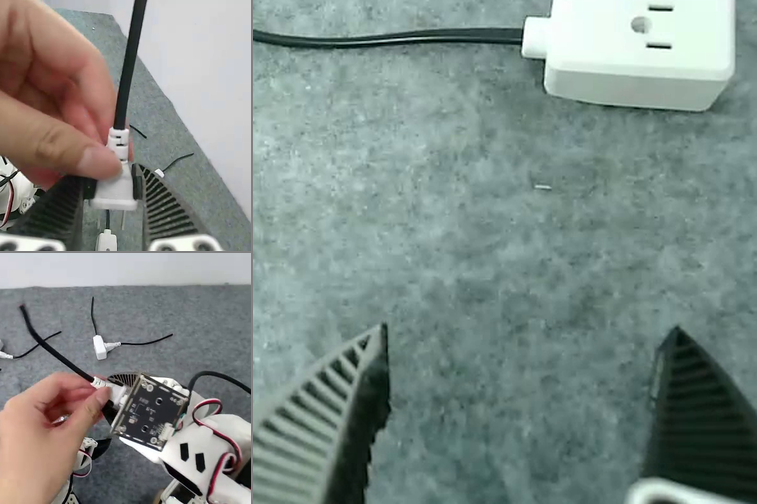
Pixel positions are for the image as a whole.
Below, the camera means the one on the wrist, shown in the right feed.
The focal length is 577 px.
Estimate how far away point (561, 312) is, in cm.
15.5
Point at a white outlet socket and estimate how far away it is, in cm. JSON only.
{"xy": [639, 45], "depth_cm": 15.6}
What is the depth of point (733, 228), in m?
0.160
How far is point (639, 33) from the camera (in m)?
0.157
